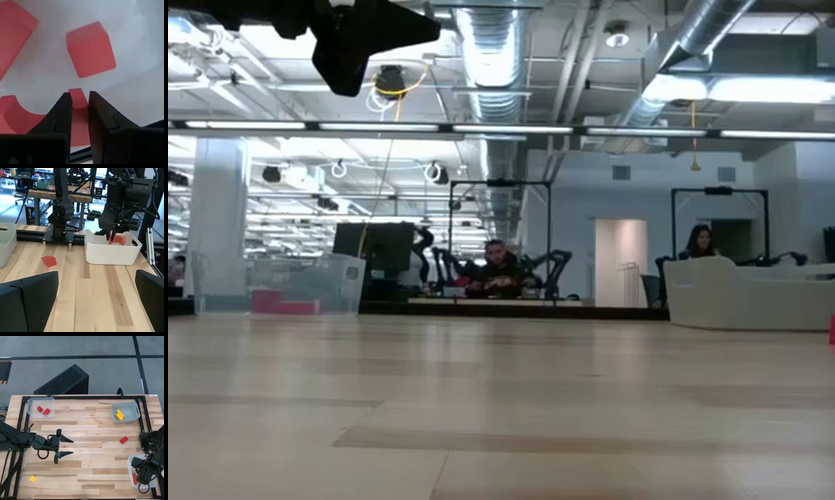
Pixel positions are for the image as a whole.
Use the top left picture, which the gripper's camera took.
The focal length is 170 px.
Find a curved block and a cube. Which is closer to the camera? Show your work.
Curved block: at (78, 93), depth ≈ 10.4 cm
Cube: at (90, 50), depth ≈ 12.5 cm
Compare the depths: 10.4 < 12.5
Closer to the camera: curved block
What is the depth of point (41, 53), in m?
0.159
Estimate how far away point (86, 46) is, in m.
0.124
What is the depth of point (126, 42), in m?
0.151
